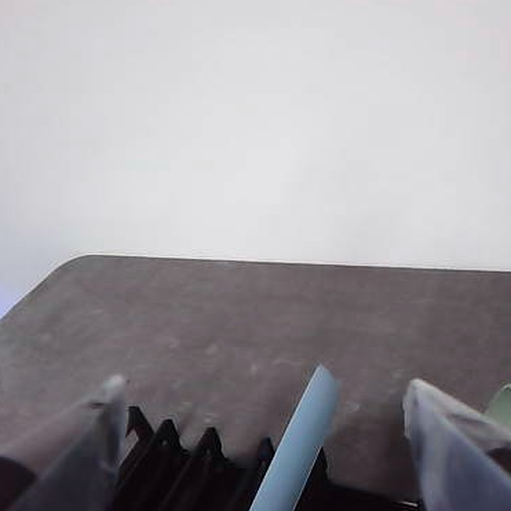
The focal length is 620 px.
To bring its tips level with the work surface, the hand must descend 420 mm.
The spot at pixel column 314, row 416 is 177 mm above the work surface.
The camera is 515 mm above the work surface.
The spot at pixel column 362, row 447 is 0 mm above the work surface.
